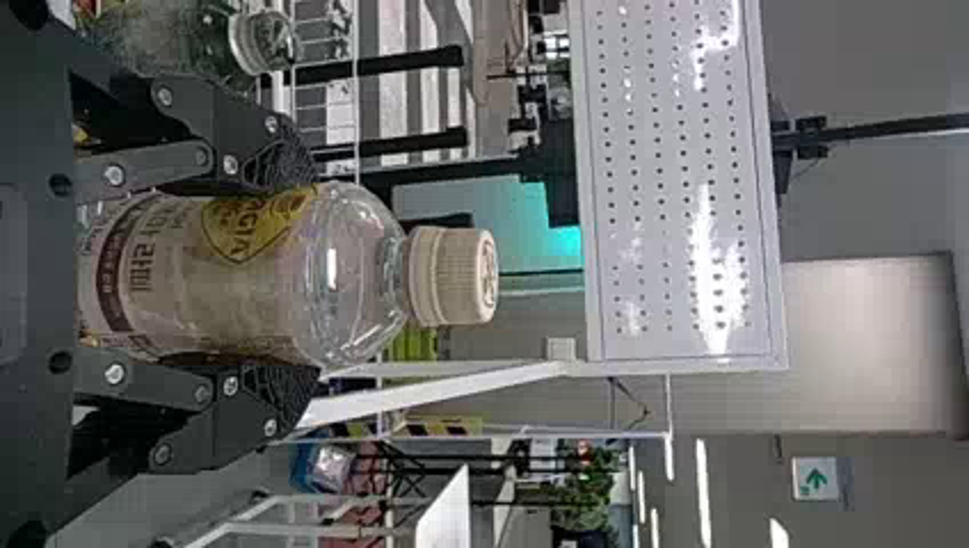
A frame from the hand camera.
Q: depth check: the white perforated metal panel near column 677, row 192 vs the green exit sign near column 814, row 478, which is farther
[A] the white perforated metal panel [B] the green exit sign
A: B
